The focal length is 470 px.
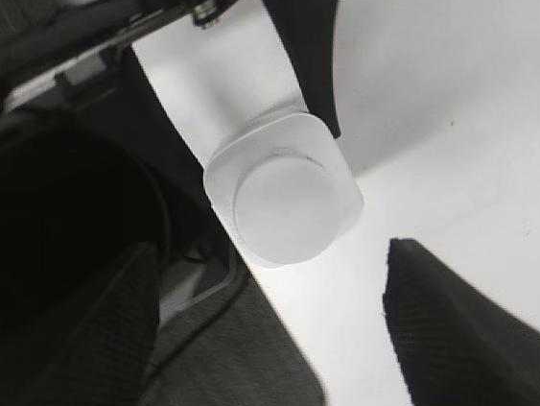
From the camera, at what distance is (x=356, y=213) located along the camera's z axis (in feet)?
0.656

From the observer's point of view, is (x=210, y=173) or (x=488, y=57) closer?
(x=210, y=173)

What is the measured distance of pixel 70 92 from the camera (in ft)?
0.545

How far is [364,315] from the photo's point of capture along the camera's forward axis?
31.1 centimetres

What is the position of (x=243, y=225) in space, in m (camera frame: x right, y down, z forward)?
(-0.010, 0.008, 0.170)

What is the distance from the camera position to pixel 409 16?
0.265m

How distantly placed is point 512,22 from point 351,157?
0.388ft

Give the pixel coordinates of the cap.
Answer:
(286,203)

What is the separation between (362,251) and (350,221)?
0.108 meters

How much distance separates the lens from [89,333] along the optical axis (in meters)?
0.083

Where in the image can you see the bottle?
[345, 189]

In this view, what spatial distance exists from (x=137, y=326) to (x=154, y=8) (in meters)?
0.094

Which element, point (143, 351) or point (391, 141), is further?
point (391, 141)

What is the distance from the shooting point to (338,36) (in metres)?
0.270

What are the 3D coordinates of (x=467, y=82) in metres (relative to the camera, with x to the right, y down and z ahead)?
(0.116, -0.071, 0.272)

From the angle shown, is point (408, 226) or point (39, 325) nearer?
point (39, 325)

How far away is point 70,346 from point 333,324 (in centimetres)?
25.6

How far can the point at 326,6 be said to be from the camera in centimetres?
16.2

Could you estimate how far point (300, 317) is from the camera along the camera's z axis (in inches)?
12.41
